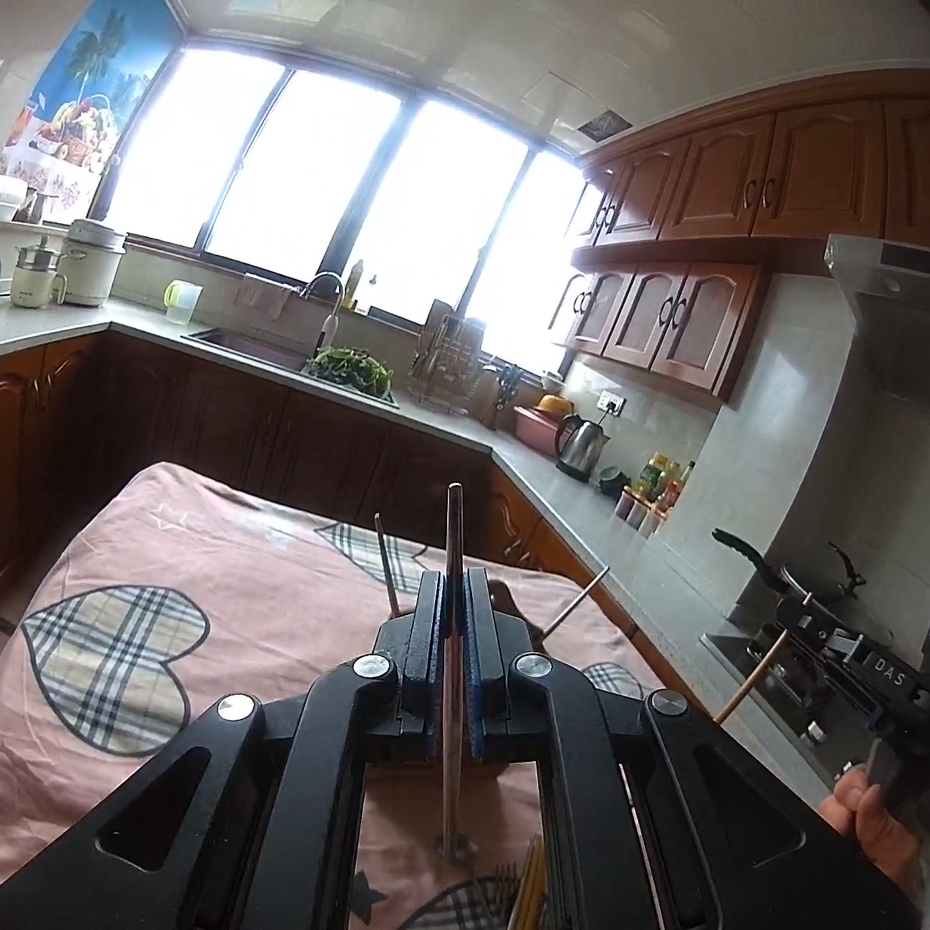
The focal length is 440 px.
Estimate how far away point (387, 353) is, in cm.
187.2
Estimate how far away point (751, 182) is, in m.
0.817
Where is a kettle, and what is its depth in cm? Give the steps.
Pixel: (578, 441)
Edges: (555, 435), (599, 457)
Size in pixels = √((599 - 555)² + (457 - 435)²) = 49 px
Real size ≈ 19.6 cm
Depth = focal length · real size / size in pixels = 440 · 19.6 / 49 = 176.0 cm
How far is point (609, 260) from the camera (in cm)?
161.1
